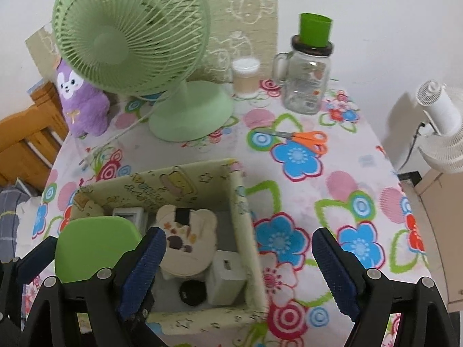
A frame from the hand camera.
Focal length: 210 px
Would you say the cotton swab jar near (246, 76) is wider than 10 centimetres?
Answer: No.
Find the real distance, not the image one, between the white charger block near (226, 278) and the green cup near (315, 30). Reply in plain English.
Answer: They're about 34.0 centimetres apart.
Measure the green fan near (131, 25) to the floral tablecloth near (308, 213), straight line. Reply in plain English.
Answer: 30.9 centimetres or so.
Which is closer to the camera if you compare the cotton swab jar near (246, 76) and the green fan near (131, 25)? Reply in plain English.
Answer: The green fan, by the look of it.
